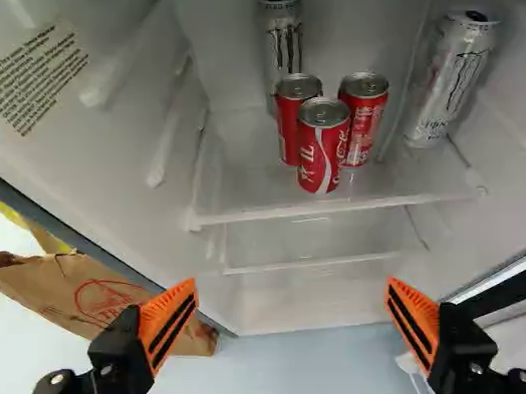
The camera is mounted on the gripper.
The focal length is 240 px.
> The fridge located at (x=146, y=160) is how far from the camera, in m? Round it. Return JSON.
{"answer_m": 0.24}
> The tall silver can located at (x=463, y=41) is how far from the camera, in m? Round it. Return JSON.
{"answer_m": 0.24}
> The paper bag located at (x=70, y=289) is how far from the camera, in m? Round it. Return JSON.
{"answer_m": 0.44}
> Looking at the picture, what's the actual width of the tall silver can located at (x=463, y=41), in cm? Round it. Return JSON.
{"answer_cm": 6}
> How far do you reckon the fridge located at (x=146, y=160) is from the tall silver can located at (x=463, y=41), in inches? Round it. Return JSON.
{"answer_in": 14}
